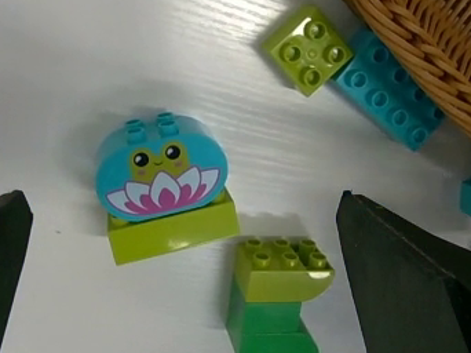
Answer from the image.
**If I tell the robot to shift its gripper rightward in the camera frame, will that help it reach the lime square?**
yes

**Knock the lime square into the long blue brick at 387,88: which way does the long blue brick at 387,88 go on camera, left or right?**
right

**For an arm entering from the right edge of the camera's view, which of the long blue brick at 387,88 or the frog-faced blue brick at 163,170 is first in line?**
the long blue brick

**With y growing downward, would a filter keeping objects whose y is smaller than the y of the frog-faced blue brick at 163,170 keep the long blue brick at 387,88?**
yes

